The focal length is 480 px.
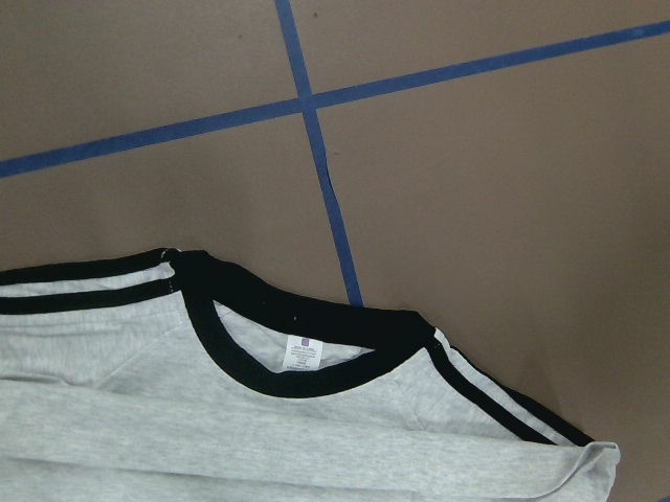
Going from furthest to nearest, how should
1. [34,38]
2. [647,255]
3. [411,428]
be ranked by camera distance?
[647,255]
[411,428]
[34,38]

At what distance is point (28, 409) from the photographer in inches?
11.93

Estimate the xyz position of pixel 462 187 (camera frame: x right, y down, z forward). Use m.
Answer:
(0.095, -0.047, 0.365)

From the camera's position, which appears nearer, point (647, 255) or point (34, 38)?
point (34, 38)

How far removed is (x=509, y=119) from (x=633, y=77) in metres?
0.120

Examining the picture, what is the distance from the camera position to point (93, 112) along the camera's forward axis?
306mm

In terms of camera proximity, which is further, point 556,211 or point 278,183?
point 556,211

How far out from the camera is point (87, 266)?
0.307 metres

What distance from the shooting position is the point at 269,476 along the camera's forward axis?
32.9cm

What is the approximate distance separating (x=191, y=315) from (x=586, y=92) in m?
0.346

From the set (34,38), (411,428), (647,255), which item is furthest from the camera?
(647,255)

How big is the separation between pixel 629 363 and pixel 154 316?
380 millimetres

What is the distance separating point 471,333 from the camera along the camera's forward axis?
1.223ft

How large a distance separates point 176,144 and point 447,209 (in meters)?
0.197

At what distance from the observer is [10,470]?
30.3 centimetres

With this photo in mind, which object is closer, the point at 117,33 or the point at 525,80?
the point at 117,33

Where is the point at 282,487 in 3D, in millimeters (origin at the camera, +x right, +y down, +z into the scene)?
(-39, 170, 344)

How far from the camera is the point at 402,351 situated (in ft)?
1.155

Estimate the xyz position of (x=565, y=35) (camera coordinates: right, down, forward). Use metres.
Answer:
(0.180, -0.168, 0.378)

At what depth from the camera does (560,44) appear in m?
0.377

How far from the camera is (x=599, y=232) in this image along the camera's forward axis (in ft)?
1.290

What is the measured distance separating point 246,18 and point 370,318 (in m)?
0.223

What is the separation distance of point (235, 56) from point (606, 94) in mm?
293
